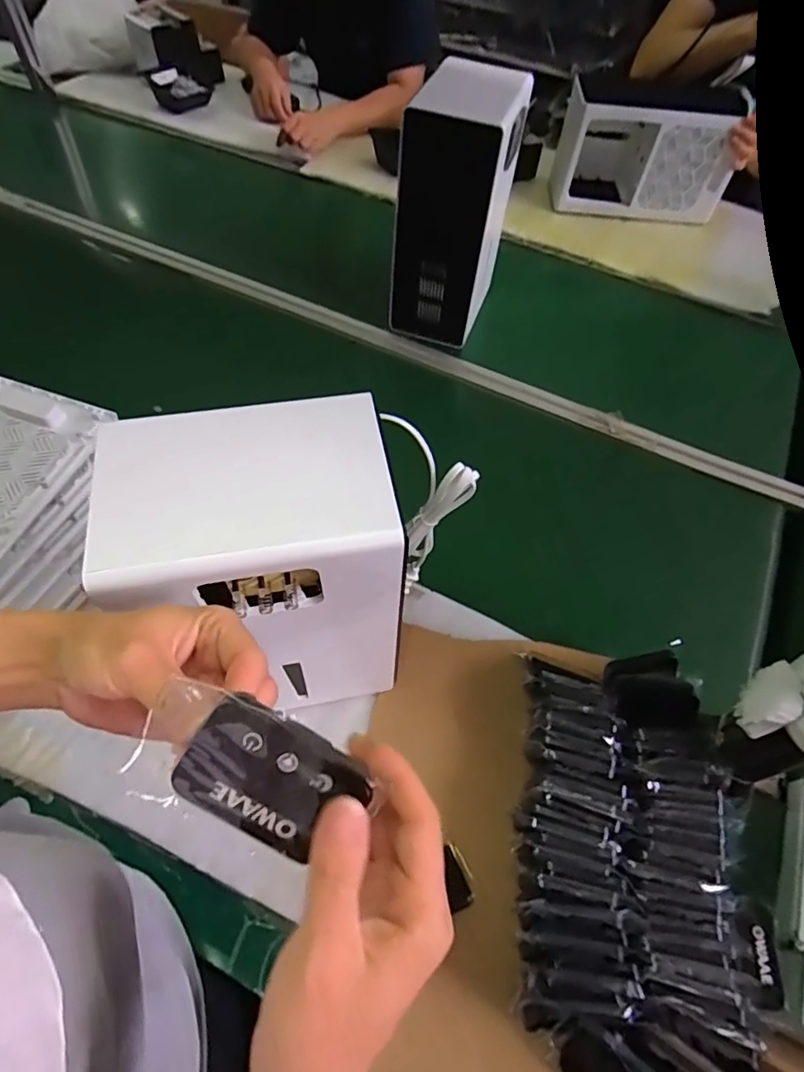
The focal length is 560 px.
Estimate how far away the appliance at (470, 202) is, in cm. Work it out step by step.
Edge pixels: (477, 61), (417, 339)
Actual size ≈ 46.7 cm
Size in the image = √((477 − 417)² + (339 − 61)²) = 284 px
Depth = focal length × actual size ÷ size in the image = 560 × 46.7 ÷ 284 = 92.1 cm
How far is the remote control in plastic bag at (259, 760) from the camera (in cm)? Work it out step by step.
Edge pixels: (163, 694), (368, 808)
Actual size ≈ 11.2 cm
Size in the image = √((368 − 163)² + (808 − 694)²) = 235 px
Depth = focal length × actual size ÷ size in the image = 560 × 11.2 ÷ 235 = 26.7 cm
